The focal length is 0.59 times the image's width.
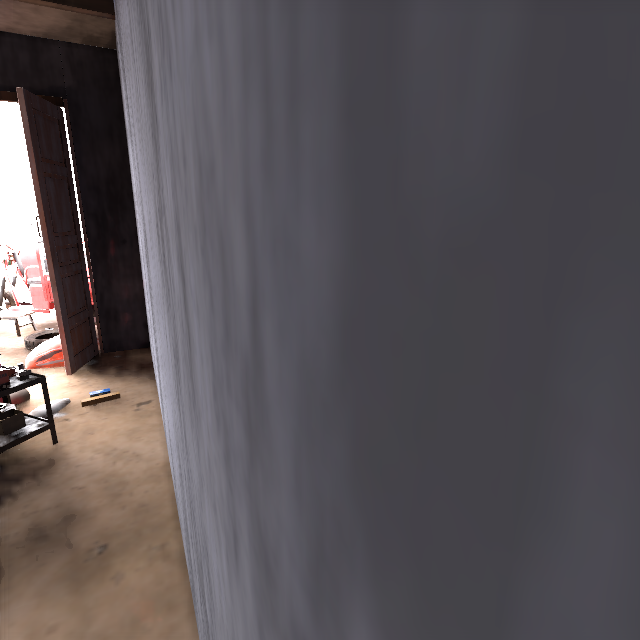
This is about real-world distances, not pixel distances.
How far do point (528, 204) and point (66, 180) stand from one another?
4248mm

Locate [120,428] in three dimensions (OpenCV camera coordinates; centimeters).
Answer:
(-133.1, 72.4, 259.0)

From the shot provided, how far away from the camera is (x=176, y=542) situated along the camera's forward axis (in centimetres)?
169.0

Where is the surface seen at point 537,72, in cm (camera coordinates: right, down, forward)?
(3.6, -4.1, 6.5)

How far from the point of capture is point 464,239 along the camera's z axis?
83 millimetres

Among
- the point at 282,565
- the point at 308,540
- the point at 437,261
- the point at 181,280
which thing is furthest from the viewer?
the point at 181,280

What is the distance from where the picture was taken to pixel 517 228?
2.80 inches

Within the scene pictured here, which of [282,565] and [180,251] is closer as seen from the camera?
[282,565]

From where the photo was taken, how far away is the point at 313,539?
7.39 inches

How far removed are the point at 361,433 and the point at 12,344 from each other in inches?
209.82

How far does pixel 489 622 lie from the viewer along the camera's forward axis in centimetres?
8.8

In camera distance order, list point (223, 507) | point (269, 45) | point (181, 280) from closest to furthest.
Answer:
point (269, 45)
point (223, 507)
point (181, 280)

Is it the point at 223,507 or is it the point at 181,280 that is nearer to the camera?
the point at 223,507

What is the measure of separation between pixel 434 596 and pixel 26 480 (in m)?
2.660

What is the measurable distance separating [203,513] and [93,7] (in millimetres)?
3314

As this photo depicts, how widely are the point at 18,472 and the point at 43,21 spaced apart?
3.259 meters

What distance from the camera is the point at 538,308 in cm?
6.9

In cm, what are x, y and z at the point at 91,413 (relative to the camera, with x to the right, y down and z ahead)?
(-163.8, 67.0, 278.3)

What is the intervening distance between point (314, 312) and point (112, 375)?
12.459ft

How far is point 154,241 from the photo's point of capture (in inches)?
47.02

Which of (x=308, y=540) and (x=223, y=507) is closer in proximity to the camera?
(x=308, y=540)

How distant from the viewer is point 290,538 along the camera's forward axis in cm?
22.2

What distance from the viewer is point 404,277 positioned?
0.337 feet
